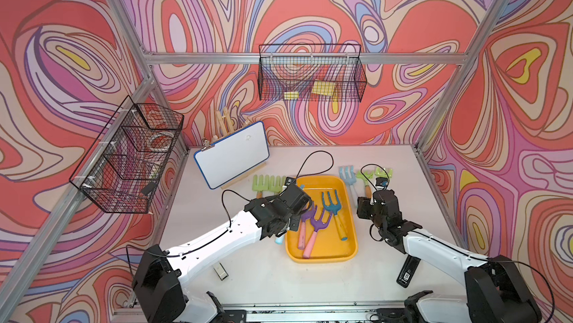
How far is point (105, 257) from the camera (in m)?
0.749
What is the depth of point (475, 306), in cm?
44.1
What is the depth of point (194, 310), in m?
0.550
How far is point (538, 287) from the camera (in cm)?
67.1
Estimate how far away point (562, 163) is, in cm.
61.1
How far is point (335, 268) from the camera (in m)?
0.852
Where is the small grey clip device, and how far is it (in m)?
(224, 275), 0.822 m
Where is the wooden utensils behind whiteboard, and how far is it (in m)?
(223, 124), 0.907 m
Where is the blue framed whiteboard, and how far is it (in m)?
(239, 147), 0.928 m
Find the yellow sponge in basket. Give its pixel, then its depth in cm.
(326, 88), 91.4 cm
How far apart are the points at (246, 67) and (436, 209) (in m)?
0.959
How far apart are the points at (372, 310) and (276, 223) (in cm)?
50.3
